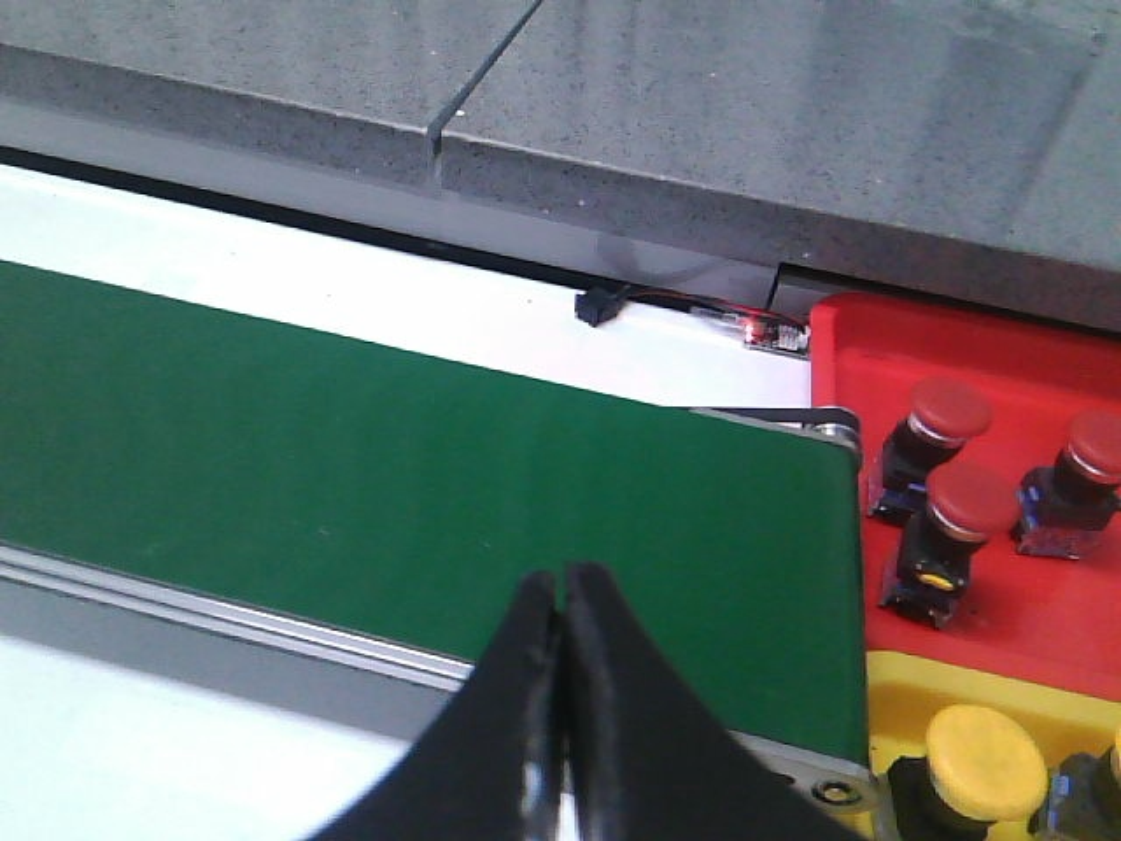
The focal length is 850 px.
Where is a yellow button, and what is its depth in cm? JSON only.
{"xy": [987, 763], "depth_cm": 28.0}
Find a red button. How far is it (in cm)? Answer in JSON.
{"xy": [948, 407], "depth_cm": 40.6}
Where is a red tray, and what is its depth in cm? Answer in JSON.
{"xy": [1037, 621], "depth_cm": 41.4}
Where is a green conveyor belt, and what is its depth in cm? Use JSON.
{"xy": [347, 482], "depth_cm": 35.3}
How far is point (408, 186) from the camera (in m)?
0.555
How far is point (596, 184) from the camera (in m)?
0.519
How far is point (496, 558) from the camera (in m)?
0.333
